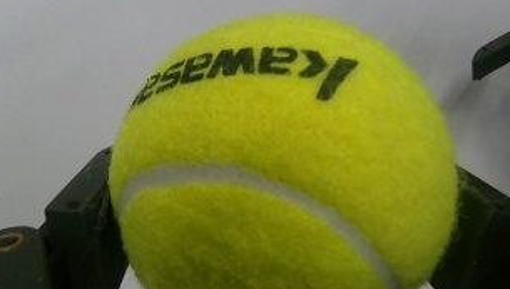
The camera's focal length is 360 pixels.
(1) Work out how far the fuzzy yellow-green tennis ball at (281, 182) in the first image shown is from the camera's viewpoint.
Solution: 5.2 centimetres
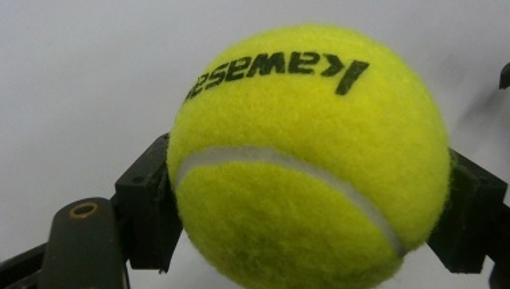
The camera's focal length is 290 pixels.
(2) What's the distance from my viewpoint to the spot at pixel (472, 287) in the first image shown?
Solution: 7.8 centimetres
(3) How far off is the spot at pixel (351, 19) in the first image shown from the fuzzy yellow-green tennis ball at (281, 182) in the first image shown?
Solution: 28.9 centimetres
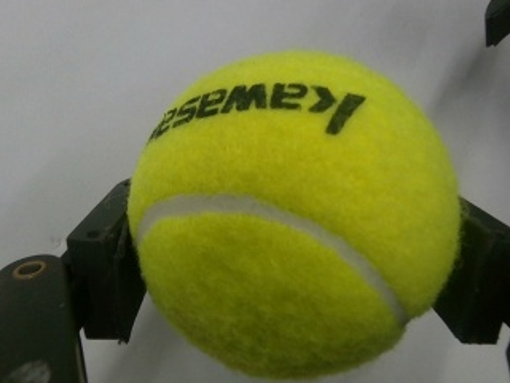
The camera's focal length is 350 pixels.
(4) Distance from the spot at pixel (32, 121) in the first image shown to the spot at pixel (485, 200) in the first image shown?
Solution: 21.1 centimetres
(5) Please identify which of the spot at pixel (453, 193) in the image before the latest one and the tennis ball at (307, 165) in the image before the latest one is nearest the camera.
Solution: the tennis ball at (307, 165) in the image before the latest one
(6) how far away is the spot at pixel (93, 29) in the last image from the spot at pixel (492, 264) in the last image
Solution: 18.4 centimetres
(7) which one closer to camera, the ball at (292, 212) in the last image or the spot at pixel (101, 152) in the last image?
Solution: the ball at (292, 212) in the last image
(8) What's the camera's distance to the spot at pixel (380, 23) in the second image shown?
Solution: 31.0 centimetres
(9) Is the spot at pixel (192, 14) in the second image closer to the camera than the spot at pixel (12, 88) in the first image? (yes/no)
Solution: no
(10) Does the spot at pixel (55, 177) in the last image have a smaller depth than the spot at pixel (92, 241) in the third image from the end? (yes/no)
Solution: no
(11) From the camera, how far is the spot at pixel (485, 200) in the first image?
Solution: 7.7 centimetres
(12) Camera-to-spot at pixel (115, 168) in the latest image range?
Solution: 14.4 centimetres
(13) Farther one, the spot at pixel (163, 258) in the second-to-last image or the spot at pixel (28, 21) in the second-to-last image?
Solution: the spot at pixel (28, 21) in the second-to-last image
